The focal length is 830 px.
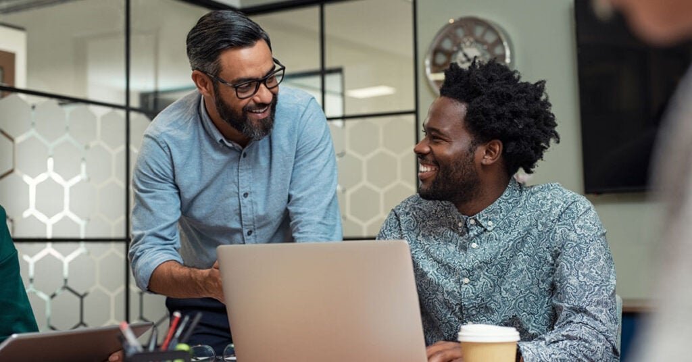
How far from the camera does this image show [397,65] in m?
5.05

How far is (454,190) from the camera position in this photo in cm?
187

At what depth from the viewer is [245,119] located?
2.04m

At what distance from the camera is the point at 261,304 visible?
135 centimetres

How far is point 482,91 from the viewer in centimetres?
188

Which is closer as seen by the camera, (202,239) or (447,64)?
(202,239)

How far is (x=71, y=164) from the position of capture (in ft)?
14.6

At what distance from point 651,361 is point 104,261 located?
429cm

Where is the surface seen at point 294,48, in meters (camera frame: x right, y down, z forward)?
(-0.34, -0.86, 5.40)

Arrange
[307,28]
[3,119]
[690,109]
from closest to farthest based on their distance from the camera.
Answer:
[690,109] → [3,119] → [307,28]

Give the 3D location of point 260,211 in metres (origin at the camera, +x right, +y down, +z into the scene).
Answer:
(-0.22, 0.08, 2.15)

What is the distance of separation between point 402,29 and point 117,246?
83.7 inches

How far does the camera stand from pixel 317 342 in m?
1.30

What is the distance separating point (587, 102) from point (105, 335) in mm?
3324

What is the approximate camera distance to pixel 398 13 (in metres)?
5.09

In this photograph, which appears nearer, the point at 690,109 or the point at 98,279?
the point at 690,109

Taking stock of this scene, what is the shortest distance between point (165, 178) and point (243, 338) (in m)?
0.86

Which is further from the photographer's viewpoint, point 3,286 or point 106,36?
point 106,36

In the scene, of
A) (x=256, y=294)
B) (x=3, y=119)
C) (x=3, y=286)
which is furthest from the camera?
(x=3, y=119)

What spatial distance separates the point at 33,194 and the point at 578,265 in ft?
10.9

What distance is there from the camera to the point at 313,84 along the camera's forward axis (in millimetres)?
5293

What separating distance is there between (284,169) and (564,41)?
278 centimetres

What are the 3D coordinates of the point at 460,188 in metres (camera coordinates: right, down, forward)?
(0.26, 0.02, 1.88)
